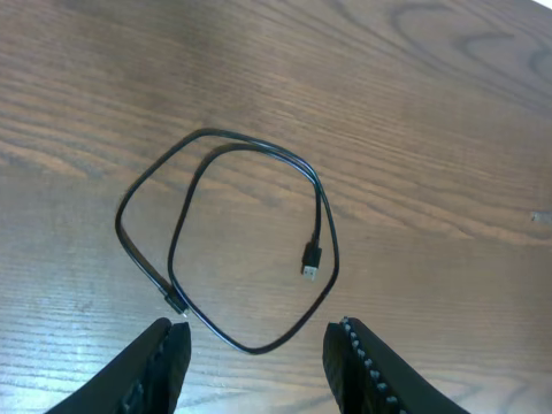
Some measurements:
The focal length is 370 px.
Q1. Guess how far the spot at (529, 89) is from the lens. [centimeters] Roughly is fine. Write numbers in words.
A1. Fifty-three centimetres

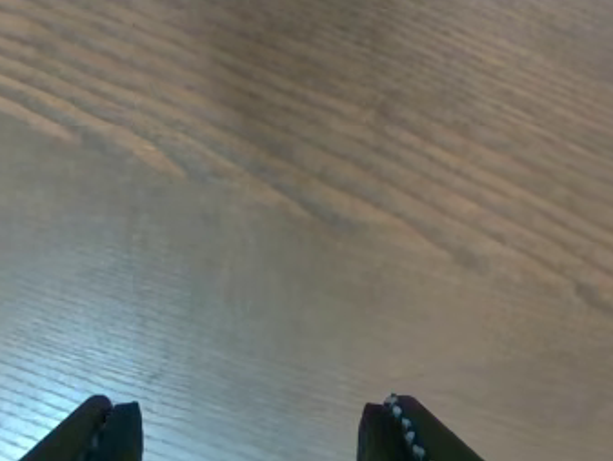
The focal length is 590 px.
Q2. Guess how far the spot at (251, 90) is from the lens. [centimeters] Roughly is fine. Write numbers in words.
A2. Thirty-three centimetres

